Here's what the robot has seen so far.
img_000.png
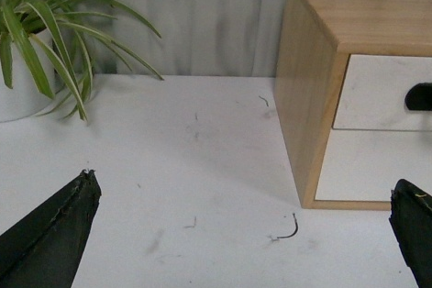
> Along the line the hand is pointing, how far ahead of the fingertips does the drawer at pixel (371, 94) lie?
8.7 inches.
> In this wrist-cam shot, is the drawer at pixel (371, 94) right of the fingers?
Yes.
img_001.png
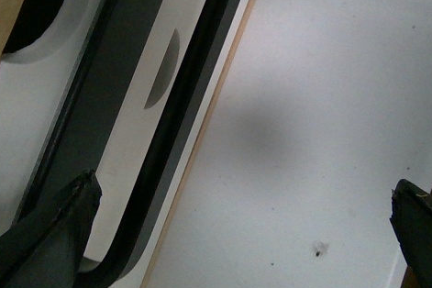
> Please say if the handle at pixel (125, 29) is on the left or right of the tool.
Left.
